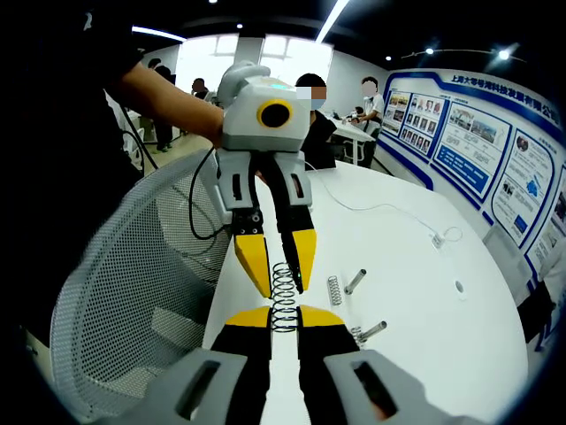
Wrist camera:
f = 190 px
Input: From where the camera is, is the spot at <385, 185> the more distant one compared to the spot at <254, 327>?
A. Yes
B. No
Output: A
Input: More than 30 centimeters between the camera and the spot at <365, 197>?
A. No
B. Yes
Output: B
Input: the spot at <252, 251> or the spot at <174, 291> nearer to camera
A. the spot at <252, 251>
B. the spot at <174, 291>
Output: A
Input: What's the as-the-crow-flies distance from the spot at <252, 251> to the spot at <254, 327>?
A. 12.6 centimeters
B. 6.4 centimeters
Output: B
